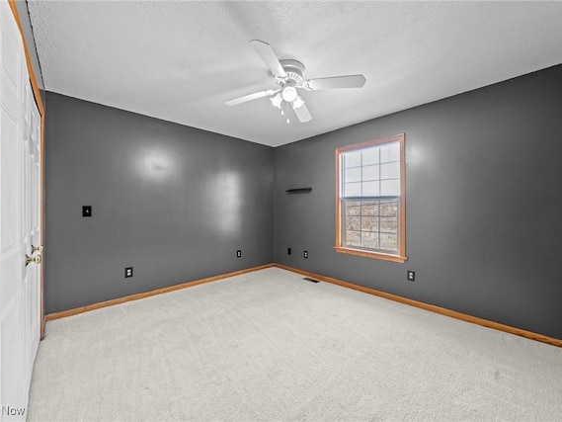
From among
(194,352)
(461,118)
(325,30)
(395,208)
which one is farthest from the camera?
(395,208)

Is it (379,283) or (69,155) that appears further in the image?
(379,283)

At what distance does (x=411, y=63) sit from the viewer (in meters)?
2.31

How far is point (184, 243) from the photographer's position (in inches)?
160

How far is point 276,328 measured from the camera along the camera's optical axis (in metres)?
2.68

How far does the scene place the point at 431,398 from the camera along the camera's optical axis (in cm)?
168

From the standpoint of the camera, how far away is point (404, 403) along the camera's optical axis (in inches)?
64.9

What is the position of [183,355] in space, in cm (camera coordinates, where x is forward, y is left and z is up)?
(221, 80, -118)

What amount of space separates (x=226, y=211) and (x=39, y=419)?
130 inches

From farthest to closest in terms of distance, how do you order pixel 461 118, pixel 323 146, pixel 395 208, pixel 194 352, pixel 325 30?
pixel 323 146 → pixel 395 208 → pixel 461 118 → pixel 194 352 → pixel 325 30

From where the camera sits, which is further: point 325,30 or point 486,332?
point 486,332

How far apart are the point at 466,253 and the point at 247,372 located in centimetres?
254

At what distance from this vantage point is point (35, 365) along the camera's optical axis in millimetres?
2055

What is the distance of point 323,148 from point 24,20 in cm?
358

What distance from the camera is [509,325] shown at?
8.43 ft

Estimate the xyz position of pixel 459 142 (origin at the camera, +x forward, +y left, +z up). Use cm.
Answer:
(290, -197, 75)

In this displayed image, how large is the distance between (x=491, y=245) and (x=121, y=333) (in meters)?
3.77

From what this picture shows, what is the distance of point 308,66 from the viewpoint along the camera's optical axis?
2337mm

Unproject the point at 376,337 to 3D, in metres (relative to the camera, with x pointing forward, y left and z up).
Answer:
(2.48, -0.90, -1.18)

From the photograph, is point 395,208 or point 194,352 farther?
point 395,208

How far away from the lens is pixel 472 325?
107 inches

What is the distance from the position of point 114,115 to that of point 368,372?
12.8 ft

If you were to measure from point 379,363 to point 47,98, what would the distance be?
416 cm
